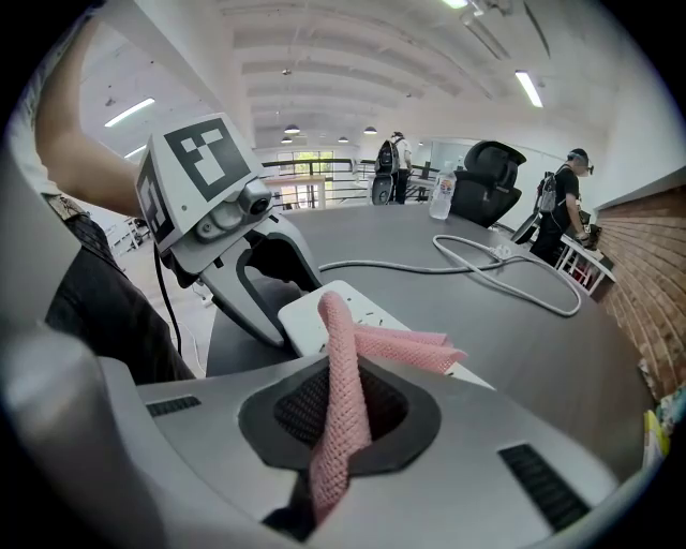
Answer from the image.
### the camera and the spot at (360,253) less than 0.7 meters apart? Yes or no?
yes

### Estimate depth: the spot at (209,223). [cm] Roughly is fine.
10 centimeters

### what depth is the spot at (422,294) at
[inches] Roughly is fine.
8 inches

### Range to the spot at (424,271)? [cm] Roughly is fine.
26 centimeters

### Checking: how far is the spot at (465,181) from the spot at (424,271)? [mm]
627 millimeters

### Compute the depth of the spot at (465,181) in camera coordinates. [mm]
549 millimeters

